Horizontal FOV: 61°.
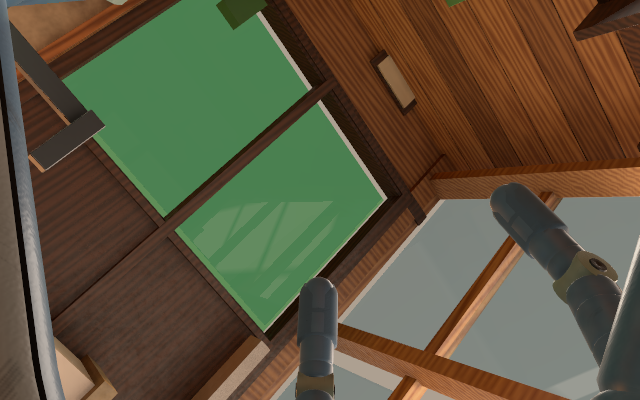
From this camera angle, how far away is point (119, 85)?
375.6cm

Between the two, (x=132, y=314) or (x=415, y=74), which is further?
(x=415, y=74)

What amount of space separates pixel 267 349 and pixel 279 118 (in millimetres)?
1678

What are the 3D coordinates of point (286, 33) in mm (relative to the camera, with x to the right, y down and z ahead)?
(-253, -1259, 4074)

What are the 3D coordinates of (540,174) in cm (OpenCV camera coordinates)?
(155.5, -18.0, 379.8)

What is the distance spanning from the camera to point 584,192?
11.935 ft

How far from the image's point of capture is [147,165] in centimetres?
385.0

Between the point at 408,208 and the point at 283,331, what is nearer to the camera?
the point at 283,331

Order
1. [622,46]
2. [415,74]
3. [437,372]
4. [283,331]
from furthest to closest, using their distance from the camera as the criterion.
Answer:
[415,74], [283,331], [622,46], [437,372]

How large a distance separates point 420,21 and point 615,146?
5.303 feet

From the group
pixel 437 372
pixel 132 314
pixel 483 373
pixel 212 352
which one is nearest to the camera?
pixel 483 373

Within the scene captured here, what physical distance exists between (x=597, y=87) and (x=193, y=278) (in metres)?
2.899

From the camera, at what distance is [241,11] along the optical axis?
350.8cm

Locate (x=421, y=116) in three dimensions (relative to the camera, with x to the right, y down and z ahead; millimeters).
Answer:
(892, -733, 4732)

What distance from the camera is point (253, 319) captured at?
426.8 centimetres

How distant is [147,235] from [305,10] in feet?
6.836

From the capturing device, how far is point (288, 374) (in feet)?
13.190

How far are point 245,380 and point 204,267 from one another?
86.7 cm

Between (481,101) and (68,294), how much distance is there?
318.5 centimetres

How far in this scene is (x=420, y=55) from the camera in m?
4.241

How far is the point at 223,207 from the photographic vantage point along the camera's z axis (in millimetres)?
4147

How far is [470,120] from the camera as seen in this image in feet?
14.298
